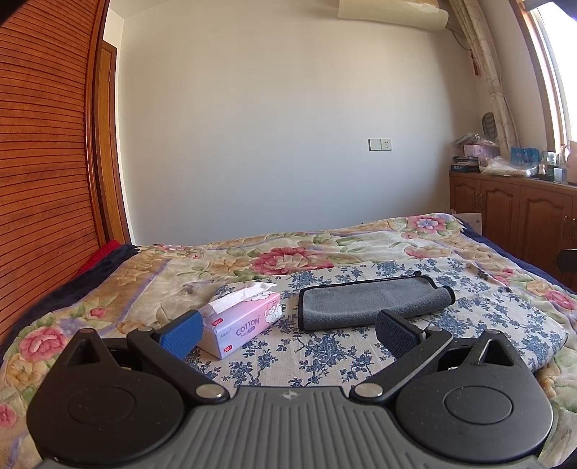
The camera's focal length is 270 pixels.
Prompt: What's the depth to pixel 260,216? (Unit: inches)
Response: It's roughly 71.1 in from the lens.

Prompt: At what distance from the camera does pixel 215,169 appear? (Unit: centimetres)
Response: 170.4 cm or so.

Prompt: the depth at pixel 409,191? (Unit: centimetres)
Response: The depth is 177.2 cm.

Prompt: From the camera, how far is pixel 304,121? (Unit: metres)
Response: Looks like 1.633 m.

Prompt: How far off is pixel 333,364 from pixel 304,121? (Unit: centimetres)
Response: 163.5 cm

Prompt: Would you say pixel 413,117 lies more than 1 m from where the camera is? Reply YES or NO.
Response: YES

